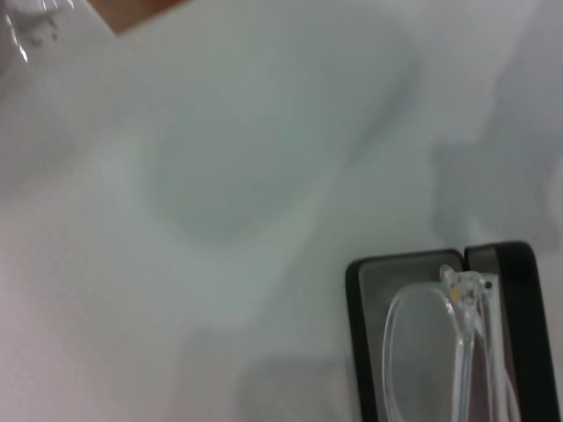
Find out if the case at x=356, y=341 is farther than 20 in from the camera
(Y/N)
N
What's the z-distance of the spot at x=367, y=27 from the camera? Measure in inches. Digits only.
13.2
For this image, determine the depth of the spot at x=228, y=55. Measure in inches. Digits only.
12.0
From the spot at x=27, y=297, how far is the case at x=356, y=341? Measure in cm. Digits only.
16.3
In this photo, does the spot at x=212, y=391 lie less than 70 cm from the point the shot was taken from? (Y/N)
Y
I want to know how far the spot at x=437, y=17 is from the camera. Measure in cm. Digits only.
35.2
